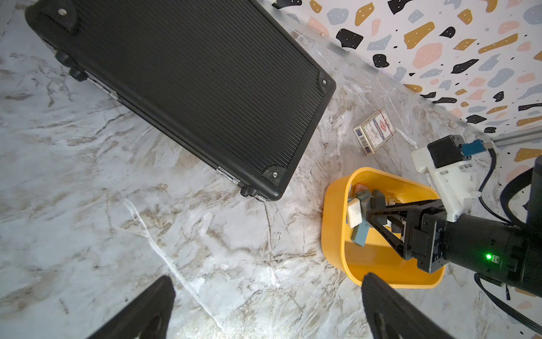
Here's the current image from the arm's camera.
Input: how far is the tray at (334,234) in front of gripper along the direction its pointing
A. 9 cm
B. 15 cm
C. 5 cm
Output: B
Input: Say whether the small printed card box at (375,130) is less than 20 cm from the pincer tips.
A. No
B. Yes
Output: A
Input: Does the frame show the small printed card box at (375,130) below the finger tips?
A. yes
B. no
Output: B
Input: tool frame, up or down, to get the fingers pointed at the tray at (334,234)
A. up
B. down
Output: B
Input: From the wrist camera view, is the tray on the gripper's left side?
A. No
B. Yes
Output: A
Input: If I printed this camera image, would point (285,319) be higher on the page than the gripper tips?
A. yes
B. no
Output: B
